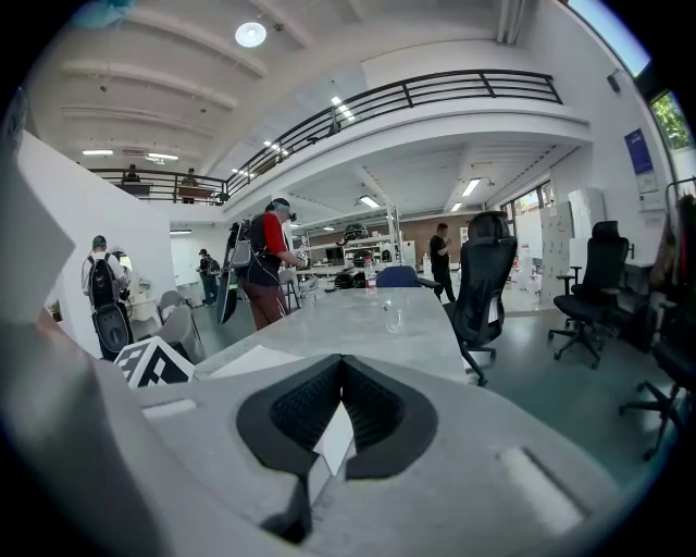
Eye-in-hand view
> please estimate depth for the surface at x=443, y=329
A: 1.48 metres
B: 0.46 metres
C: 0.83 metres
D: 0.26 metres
B: 0.46 metres
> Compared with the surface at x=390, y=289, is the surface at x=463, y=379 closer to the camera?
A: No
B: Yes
B: Yes
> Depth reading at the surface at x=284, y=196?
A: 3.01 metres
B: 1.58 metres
A: 3.01 metres
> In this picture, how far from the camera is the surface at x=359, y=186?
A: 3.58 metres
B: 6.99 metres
A: 3.58 metres
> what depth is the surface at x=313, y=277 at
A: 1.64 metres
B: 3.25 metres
B: 3.25 metres
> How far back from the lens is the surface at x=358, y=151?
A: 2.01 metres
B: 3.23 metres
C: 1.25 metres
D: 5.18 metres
A: 2.01 metres
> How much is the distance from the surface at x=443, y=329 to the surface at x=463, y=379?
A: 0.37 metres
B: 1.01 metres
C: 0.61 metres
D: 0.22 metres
D: 0.22 metres
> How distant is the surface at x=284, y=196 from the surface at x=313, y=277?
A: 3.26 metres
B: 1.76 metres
B: 1.76 metres
